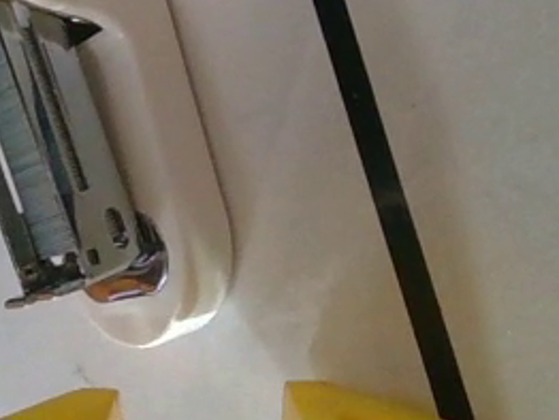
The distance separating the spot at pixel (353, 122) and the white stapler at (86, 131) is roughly 3 centimetres.
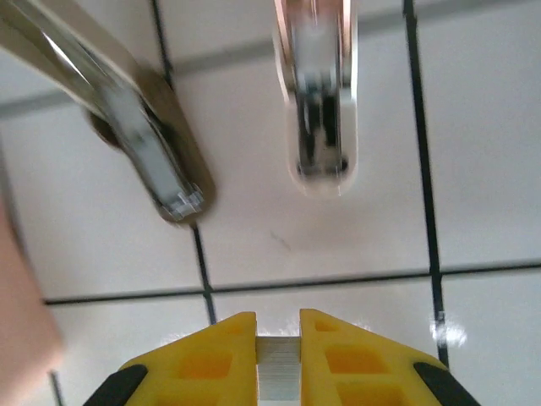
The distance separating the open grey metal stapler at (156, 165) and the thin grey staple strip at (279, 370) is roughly 9 centimetres.
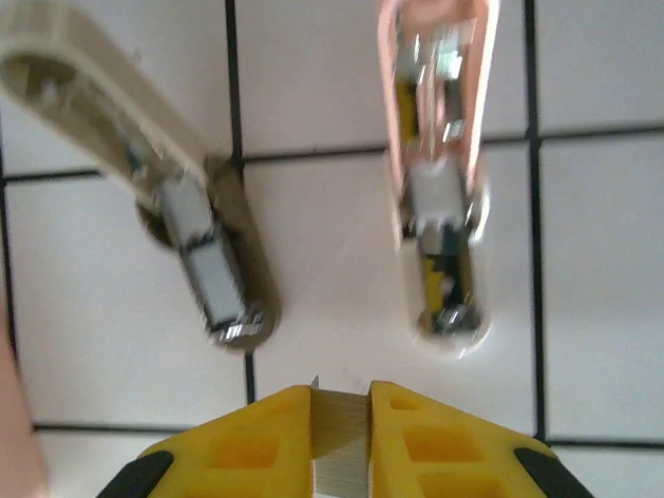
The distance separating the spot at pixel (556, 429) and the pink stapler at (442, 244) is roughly 8 centimetres.
